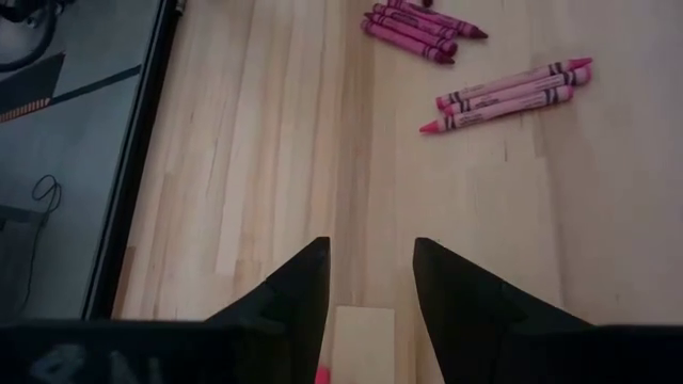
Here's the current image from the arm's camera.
Of the magenta crayon @ (558,95) and the pinkish-red paper-wrapped crayon @ (467,30), which is farther away from the fingertips on the gripper? Format: JSON
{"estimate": "pinkish-red paper-wrapped crayon"}

Does the pink crayon @ (546,70) have to be shifted right or left in the frame to come in line with the gripper? Format: JSON
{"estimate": "left"}

